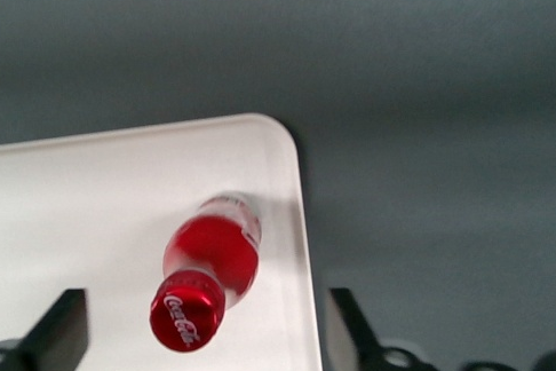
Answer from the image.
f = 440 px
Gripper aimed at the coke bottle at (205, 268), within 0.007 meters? no
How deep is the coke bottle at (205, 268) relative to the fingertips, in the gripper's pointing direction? ~2.7 inches
